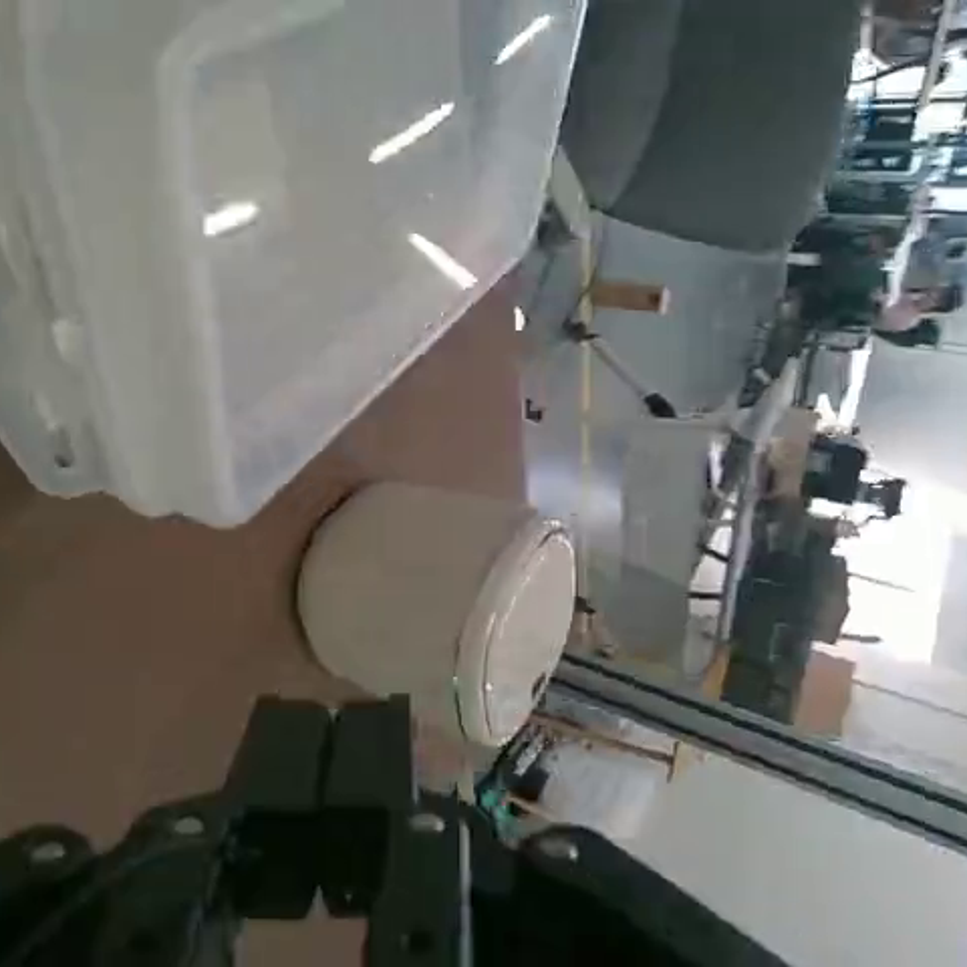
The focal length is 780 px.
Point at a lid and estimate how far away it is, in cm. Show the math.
Position in the image: (518, 625)
Edge pixels: (468, 736), (564, 529)
Size in pixels = √((564 - 468)² + (736 - 529)²) = 228 px
True size ≈ 13.2 cm
Depth = focal length × true size / size in pixels = 780 × 13.2 / 228 = 45.2 cm
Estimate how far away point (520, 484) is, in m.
0.75
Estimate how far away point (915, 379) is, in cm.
502.5
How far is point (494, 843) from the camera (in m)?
0.10
